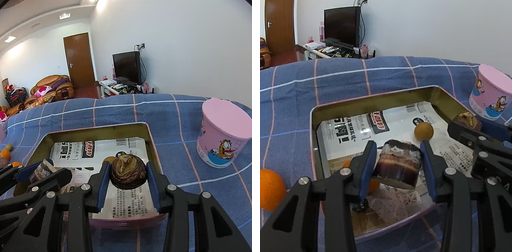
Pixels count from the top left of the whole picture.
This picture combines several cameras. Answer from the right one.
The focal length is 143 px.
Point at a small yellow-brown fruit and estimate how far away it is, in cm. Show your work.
Location: (424, 132)
Opposite edges: (413, 133), (433, 129)
Apparent size = √((433 - 413)² + (133 - 129)²) = 20 px
Physical size ≈ 2.7 cm
Distance = focal length · physical size / apparent size = 143 · 2.7 / 20 = 19.3 cm
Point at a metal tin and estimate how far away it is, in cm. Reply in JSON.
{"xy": [378, 98], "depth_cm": 19.9}
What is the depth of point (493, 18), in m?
0.626
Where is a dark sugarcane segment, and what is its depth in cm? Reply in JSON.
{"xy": [398, 166], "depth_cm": 8.8}
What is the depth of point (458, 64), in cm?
31.5
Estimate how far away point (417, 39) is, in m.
1.052
